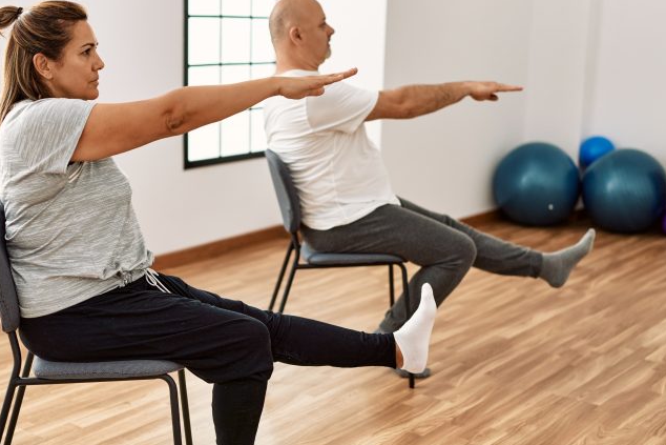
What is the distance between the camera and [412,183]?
5453 millimetres

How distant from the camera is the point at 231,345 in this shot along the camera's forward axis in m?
2.18

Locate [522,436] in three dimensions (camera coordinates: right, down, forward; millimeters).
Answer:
(548, 618, 2962)

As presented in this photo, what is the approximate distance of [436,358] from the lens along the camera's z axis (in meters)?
3.63

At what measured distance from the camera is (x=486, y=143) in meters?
5.97

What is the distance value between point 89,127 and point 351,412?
140 cm

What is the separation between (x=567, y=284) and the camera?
4.67 metres

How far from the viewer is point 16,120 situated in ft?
6.79

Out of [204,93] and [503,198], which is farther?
[503,198]

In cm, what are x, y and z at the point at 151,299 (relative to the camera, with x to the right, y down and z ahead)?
(-40, 17, 222)

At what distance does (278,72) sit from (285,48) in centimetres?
7

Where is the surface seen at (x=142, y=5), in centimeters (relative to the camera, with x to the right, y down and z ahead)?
(-83, -94, 440)

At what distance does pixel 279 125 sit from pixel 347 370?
85 centimetres

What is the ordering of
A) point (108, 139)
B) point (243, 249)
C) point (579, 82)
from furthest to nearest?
point (579, 82) > point (243, 249) > point (108, 139)

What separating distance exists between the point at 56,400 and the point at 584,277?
2.68m

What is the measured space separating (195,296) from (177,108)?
0.56 metres

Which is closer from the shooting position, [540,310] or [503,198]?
[540,310]

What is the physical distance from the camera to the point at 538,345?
12.5 feet

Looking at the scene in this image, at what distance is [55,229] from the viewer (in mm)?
2124

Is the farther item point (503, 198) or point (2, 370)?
point (503, 198)

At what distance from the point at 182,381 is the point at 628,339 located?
6.83ft

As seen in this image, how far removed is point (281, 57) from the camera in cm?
322

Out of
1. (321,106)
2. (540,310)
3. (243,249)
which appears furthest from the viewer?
(243,249)
